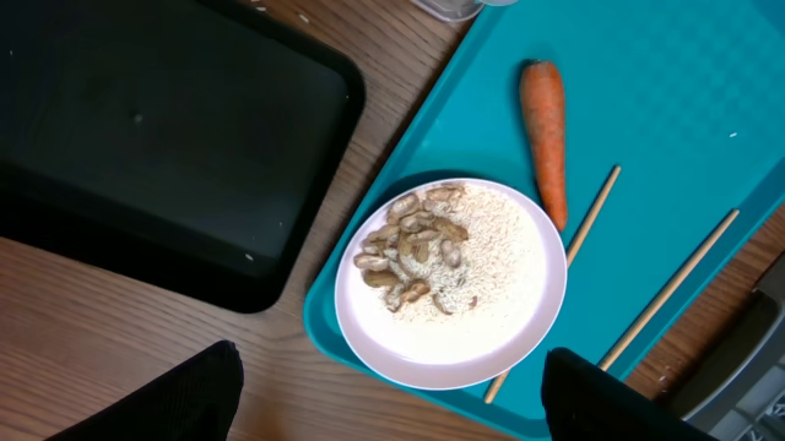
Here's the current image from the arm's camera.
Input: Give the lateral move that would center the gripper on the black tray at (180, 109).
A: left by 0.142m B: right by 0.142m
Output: A
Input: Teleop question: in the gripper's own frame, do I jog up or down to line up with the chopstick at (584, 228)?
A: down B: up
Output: A
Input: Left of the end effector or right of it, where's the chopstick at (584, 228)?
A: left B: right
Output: B
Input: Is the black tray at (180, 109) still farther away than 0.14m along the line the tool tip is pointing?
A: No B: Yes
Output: B
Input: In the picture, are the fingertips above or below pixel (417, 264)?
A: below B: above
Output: A
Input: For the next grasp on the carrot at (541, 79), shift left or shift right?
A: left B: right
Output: B
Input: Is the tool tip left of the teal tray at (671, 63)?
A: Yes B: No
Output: A
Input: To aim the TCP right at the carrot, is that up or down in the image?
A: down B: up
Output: B
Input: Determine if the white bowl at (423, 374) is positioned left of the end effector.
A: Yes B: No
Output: B
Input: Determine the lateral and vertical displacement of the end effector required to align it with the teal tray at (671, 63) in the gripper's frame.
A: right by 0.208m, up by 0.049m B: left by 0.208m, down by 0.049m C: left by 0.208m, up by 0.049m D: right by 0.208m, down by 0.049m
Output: A
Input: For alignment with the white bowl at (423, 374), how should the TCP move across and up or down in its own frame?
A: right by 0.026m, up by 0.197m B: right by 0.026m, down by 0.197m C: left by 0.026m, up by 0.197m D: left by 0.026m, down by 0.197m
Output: B
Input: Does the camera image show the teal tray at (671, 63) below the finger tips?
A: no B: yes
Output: A
